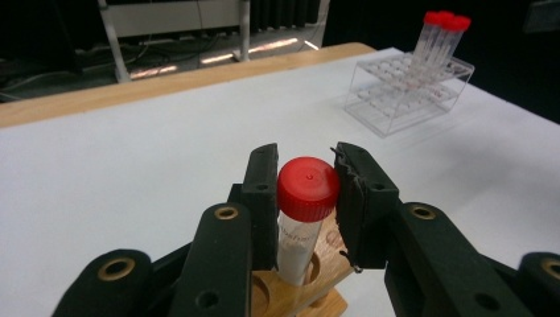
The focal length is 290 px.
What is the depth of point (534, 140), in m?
0.406
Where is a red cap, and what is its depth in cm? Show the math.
Location: (308, 177)
Endpoints: (308, 157), (308, 221)
Span in pixels = 221 - 157 = 64 px
Actual span ≈ 1.9 cm
Depth = focal length × actual span / span in pixels = 290 × 1.9 / 64 = 8.6 cm
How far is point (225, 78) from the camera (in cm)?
50.2
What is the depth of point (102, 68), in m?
1.734
